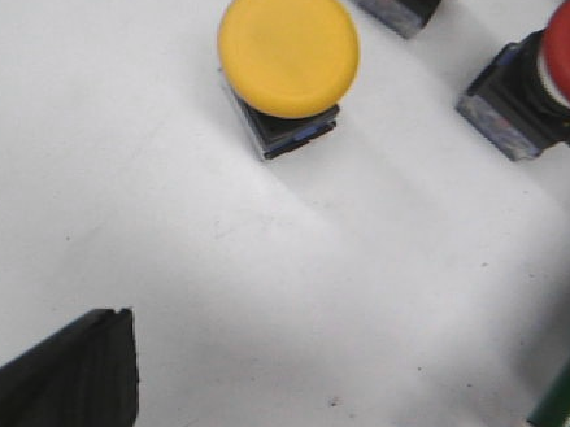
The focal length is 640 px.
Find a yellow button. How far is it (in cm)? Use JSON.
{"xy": [290, 55], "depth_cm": 16.8}
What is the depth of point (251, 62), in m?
0.166
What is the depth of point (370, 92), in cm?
25.0
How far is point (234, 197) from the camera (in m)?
0.236
